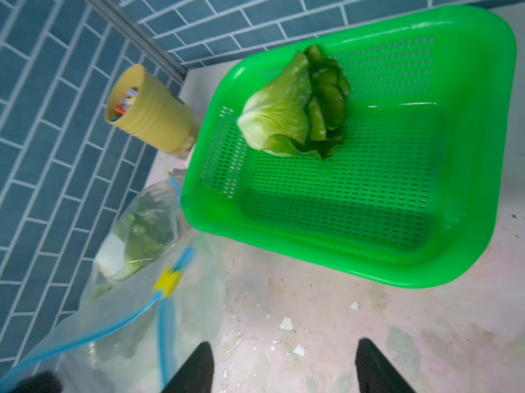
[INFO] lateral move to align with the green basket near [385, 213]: right: 13.6 centimeters
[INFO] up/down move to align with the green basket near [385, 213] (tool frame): down: 5.1 centimeters
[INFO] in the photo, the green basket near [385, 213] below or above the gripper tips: above
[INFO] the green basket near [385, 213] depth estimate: 31.1 centimeters
